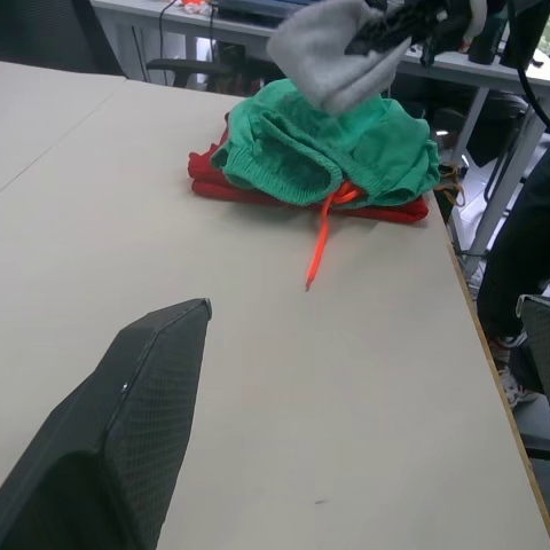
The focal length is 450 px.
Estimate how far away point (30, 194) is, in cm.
35.2
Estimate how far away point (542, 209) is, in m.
0.870
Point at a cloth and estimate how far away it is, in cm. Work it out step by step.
Pixel: (290, 151)
Edge pixels: (231, 131), (437, 170)
Span in the image = sqrt((437 - 231)^2 + (170 - 131)^2) = 210 px
Real span ≈ 18.8 cm
Distance from the camera = focal length * real span / span in the image = 450 * 18.8 / 210 = 40.3 cm
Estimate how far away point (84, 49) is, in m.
0.852
